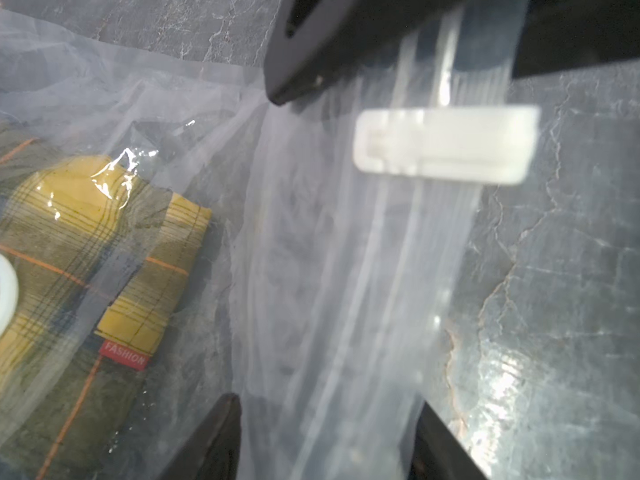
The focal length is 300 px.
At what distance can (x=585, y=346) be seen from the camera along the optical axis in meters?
0.145

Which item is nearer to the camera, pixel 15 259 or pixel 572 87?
pixel 15 259

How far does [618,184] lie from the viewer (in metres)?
0.165

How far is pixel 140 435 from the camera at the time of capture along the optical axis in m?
0.156

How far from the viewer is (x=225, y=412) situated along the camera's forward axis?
8.1 cm

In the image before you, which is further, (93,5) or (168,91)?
(93,5)

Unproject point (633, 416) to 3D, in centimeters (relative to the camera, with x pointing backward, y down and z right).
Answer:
(-13.5, 7.3, 13.8)

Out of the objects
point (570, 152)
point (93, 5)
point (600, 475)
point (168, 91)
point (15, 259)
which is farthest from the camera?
point (93, 5)

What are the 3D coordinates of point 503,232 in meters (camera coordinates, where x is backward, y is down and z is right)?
(-0.166, -0.004, 0.100)

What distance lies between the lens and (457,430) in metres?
0.141

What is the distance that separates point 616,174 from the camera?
0.167m

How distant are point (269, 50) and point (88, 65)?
26.7cm

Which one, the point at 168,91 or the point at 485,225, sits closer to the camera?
the point at 485,225

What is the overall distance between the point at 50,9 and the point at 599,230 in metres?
0.462

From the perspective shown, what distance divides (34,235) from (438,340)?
8.64 inches

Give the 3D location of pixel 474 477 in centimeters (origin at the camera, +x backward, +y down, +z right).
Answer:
(-6.3, 4.6, 3.2)

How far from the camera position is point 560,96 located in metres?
0.185

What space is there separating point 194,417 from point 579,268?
21.3cm

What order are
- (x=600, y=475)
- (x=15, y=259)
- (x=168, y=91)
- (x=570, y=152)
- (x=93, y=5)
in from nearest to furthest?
(x=600, y=475) < (x=15, y=259) < (x=570, y=152) < (x=168, y=91) < (x=93, y=5)

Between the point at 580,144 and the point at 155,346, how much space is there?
0.871ft

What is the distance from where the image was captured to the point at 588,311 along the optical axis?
0.149 meters

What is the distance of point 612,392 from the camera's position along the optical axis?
139mm
